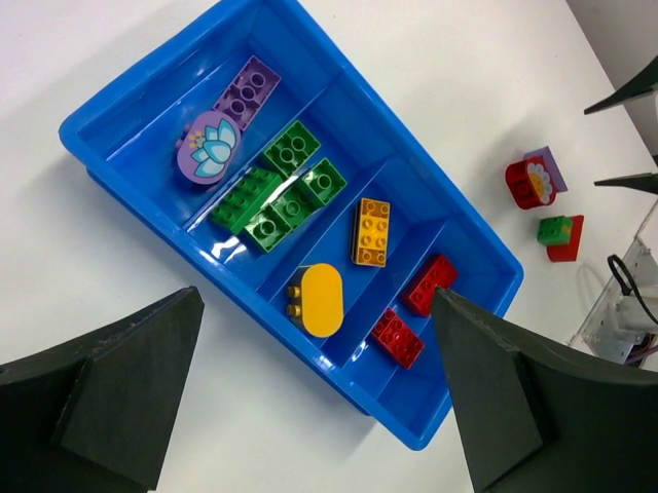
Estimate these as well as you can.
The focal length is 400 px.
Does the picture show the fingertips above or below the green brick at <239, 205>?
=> below
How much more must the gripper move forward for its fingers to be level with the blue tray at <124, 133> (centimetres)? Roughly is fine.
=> roughly 18 centimetres
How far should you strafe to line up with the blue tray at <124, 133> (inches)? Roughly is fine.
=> 6 inches to the left
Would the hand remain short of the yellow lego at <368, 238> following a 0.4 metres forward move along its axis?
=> no
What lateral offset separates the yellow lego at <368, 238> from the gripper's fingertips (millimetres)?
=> 43 millimetres to the right
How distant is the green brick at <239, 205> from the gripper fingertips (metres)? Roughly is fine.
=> roughly 0.20 metres
